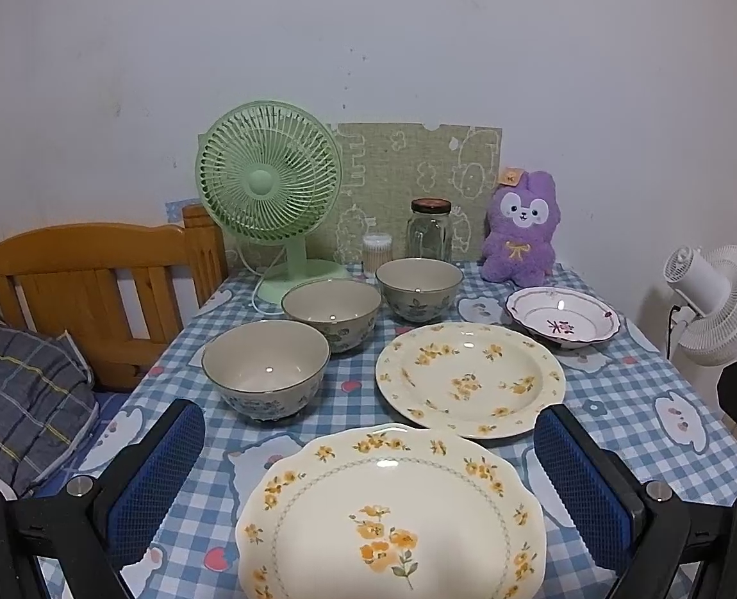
What is the direct line distance between point x=410, y=386 and point x=621, y=300, in cm? Roughly is fine. 72 cm
Need depth of point x=621, y=300 from the camera. Report lengths in cm. Roughly is fine. 82 cm
Now find how far point x=695, y=415 is from point x=679, y=242. Report lengths in cm. Roughly is fine. 64 cm
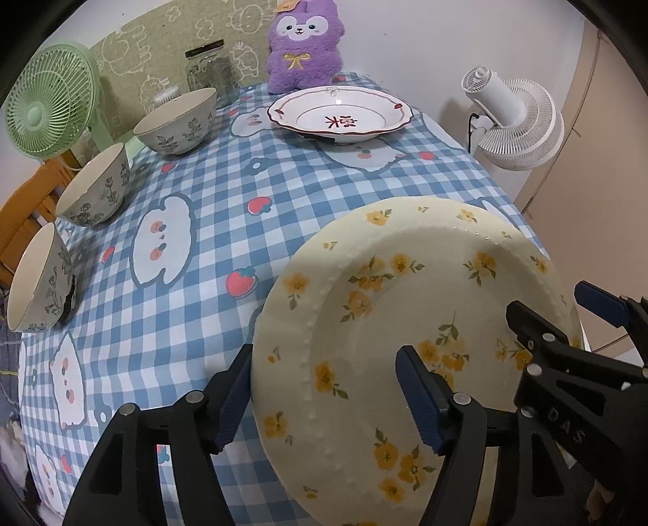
What is the direct line distance between point x=144, y=213 and point x=220, y=187, in cm? Roughly is fine. 10 cm
Need depth of point x=389, y=102 from the camera. Report lengths in cm. Roughly is fine. 26 cm
Now find how far point x=309, y=430 is from point x=498, y=276. Report lengths in cm. Roughly is fine. 14 cm
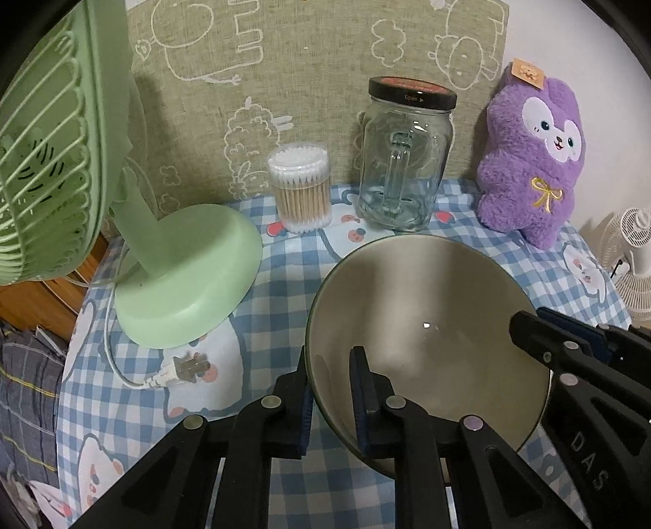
What is the direct line distance between point x=135, y=276 and point x=131, y=413, in cm? Roughly is fine. 13 cm
Need depth of point x=131, y=413 from the camera. Report lengths in cm. Roughly is fine. 13 cm
Now find how far point x=160, y=420 is from point x=176, y=383. Report lengths in cm. Roughly is fine. 3 cm
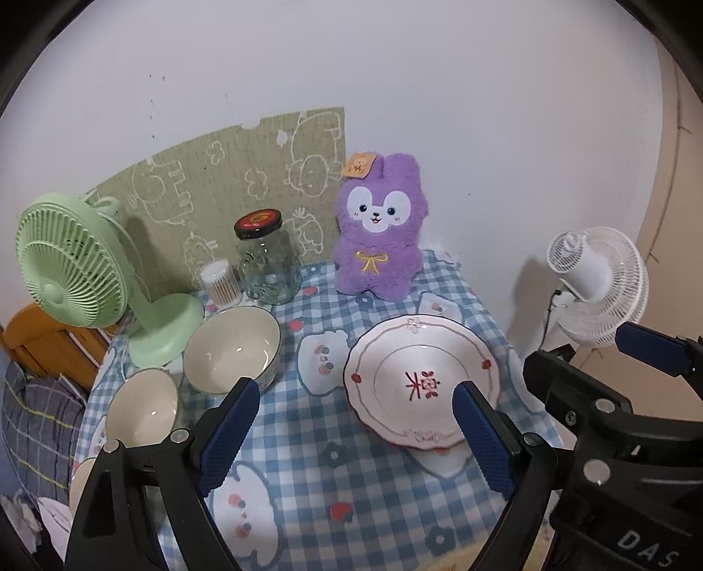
What is the direct line distance between point x=381, y=538 and point x=155, y=222, in cm? Roughly is fine. 55 cm
Need depth of point x=155, y=222 from the camera. Report lengths in cm. Roughly is fine. 36 cm
Now find how far point x=541, y=382 is from point x=292, y=118. Report lengths in cm. Roughly is fine. 42 cm
